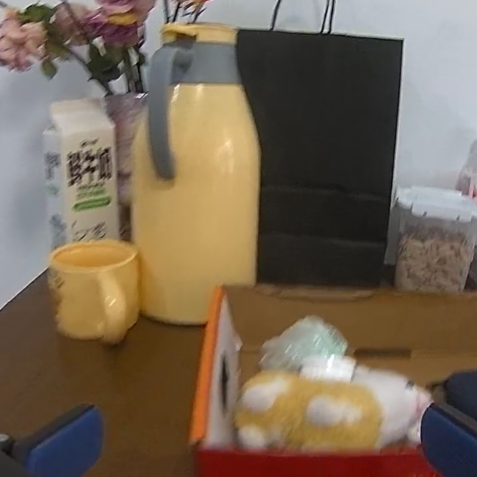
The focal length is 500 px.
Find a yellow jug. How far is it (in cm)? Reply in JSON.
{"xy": [193, 186], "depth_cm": 48.0}
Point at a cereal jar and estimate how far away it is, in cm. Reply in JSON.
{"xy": [434, 238], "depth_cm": 61.1}
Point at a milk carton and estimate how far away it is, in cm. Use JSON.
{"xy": [79, 171], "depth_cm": 55.4}
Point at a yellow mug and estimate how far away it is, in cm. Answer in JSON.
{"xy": [96, 289], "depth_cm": 46.1}
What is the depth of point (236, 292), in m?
0.455
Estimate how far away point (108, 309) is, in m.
0.439
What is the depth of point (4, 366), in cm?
42.7
